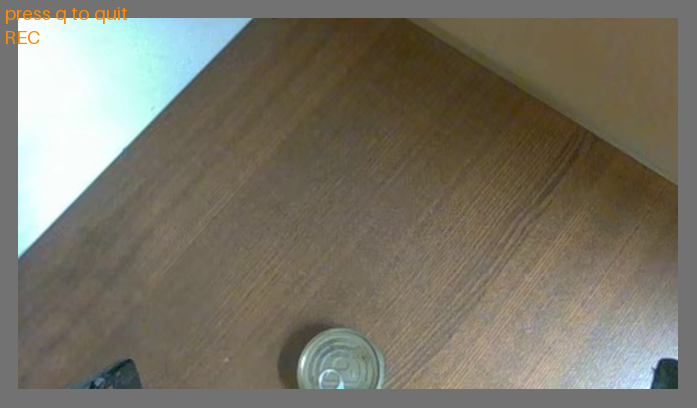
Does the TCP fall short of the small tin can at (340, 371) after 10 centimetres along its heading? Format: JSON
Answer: {"estimate": true}
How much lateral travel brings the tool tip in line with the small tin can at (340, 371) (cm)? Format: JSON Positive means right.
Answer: {"right_cm": -5.5}
